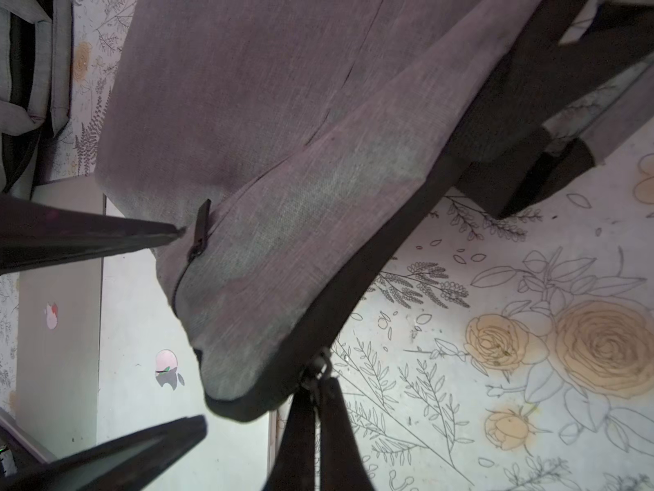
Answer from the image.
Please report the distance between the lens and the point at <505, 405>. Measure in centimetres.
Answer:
About 14.2 cm
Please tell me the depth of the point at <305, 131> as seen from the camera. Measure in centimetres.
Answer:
About 12.2 cm
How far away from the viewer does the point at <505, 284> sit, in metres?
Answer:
About 0.142 m
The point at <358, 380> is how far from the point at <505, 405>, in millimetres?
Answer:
About 76 mm
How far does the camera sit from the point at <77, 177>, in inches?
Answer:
About 11.9 in
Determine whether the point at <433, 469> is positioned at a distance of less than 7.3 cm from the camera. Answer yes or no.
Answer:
No
